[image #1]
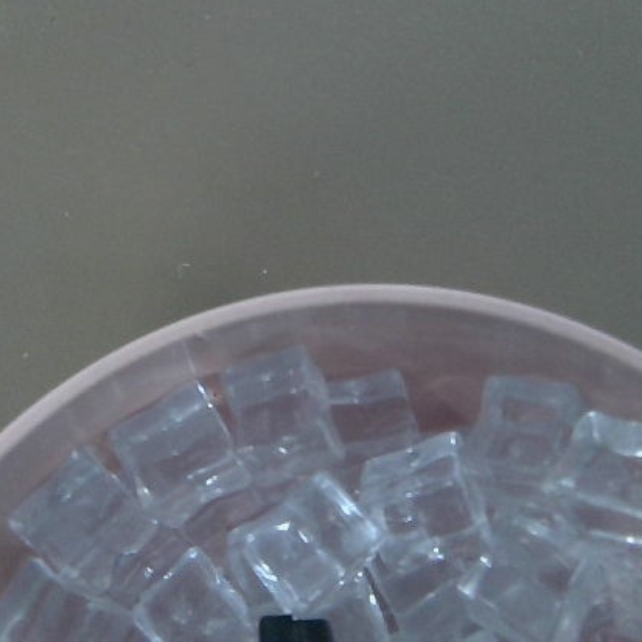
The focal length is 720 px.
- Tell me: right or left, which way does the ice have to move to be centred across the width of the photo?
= right
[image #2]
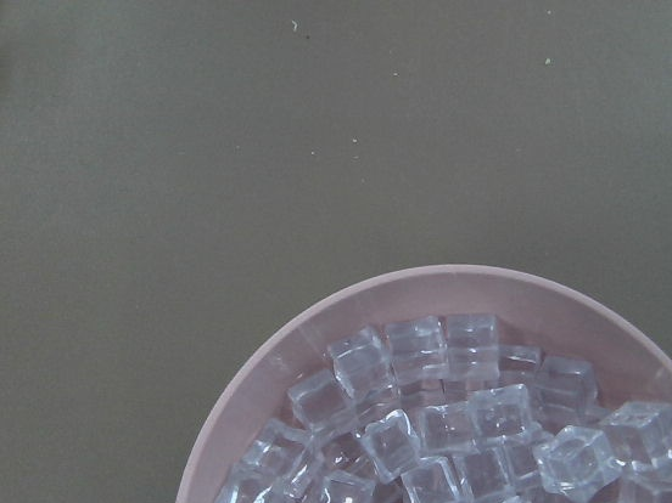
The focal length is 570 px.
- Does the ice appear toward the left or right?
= right
